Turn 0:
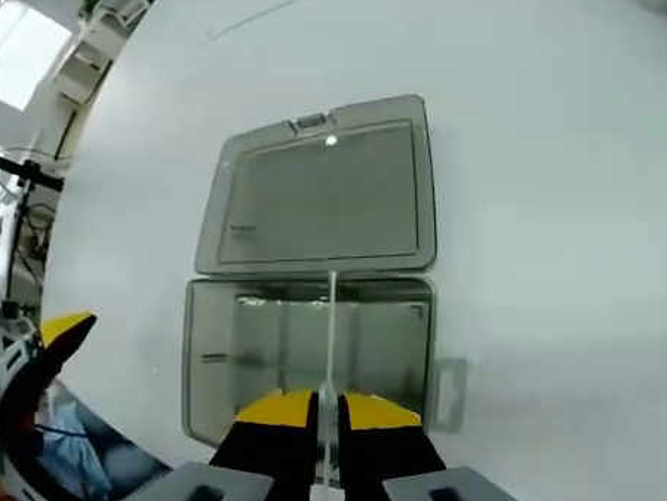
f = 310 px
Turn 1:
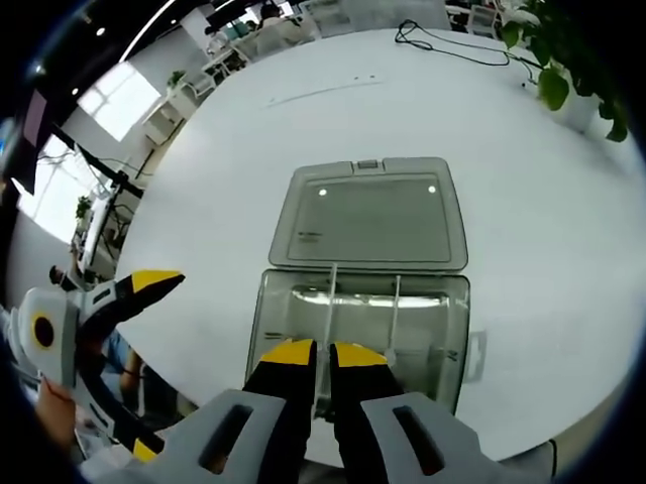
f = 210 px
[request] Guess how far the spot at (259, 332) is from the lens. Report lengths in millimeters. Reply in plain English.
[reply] Close to 159 mm.
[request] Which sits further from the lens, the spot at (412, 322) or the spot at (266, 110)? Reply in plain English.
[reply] The spot at (266, 110) is more distant.
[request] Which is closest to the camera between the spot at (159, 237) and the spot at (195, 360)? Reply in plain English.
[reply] Going with the spot at (195, 360).
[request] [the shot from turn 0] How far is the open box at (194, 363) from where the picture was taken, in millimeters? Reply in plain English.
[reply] That's 193 mm.
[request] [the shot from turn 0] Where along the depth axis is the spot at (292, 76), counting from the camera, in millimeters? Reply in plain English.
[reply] About 274 mm from the camera.
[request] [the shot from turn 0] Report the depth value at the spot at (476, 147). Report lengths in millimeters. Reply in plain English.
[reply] 188 mm, roughly.
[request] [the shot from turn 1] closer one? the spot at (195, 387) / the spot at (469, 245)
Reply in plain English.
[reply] The spot at (469, 245).
